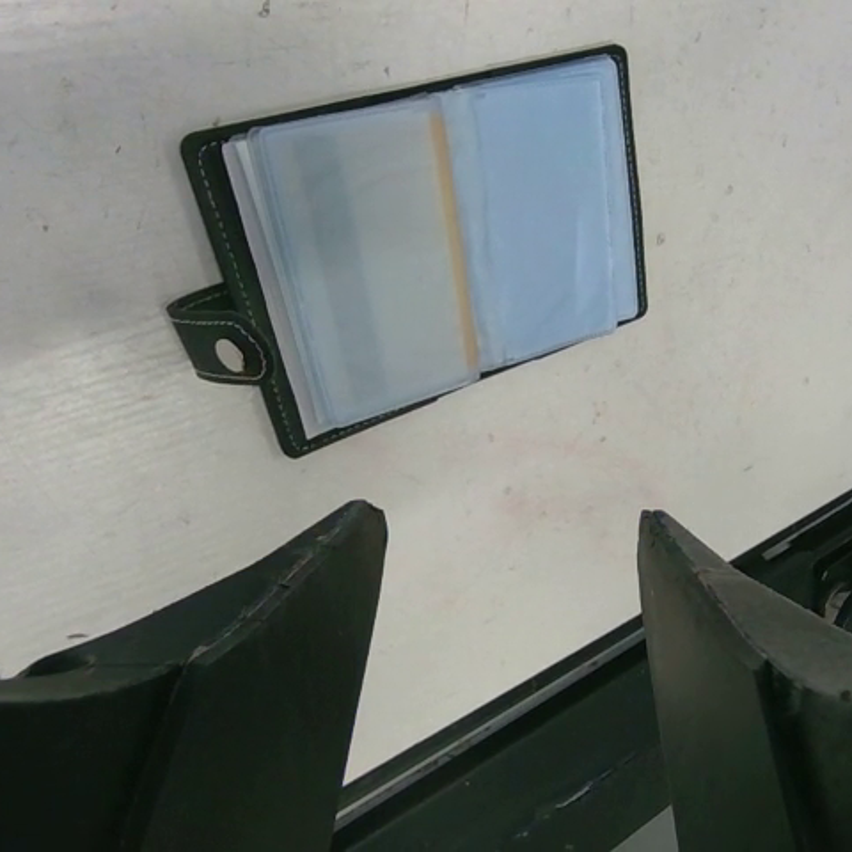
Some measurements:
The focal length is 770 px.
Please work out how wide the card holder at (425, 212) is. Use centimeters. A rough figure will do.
about 10 cm
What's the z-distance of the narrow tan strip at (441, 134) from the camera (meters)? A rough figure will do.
about 0.24 m
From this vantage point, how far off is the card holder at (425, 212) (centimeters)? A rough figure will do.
about 25 cm
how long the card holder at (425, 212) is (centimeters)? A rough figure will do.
about 17 cm
